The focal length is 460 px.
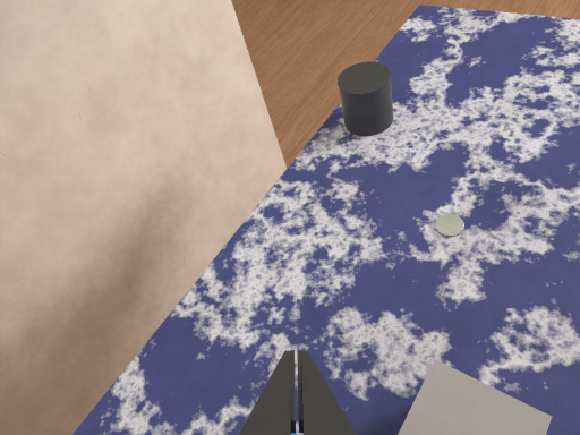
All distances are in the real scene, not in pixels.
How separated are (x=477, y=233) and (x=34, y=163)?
475mm

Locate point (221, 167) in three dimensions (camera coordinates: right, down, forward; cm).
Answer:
(-11.7, -8.6, 79.5)

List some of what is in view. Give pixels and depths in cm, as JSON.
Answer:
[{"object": "coin", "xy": [450, 225], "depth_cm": 32.6}, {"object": "cylinder", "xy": [366, 97], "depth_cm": 37.3}]

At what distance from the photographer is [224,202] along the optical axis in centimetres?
83.3

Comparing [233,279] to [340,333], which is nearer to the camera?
[340,333]

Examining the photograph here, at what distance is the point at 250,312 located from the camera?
0.321m

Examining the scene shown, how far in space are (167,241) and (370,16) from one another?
1.304m

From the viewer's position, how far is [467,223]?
0.326 meters

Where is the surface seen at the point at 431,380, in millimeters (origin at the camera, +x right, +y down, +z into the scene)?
(66, 76, 217)

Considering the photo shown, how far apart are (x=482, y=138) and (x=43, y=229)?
497 mm

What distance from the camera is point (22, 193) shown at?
0.528m

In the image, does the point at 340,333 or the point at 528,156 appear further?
the point at 528,156

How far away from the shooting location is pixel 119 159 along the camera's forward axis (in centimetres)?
62.1

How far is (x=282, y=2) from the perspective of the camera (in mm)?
1901

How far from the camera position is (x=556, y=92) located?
0.386 metres

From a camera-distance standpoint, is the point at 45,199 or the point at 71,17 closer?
the point at 71,17

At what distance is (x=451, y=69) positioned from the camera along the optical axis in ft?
1.428

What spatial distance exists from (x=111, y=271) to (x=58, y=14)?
13.47 inches
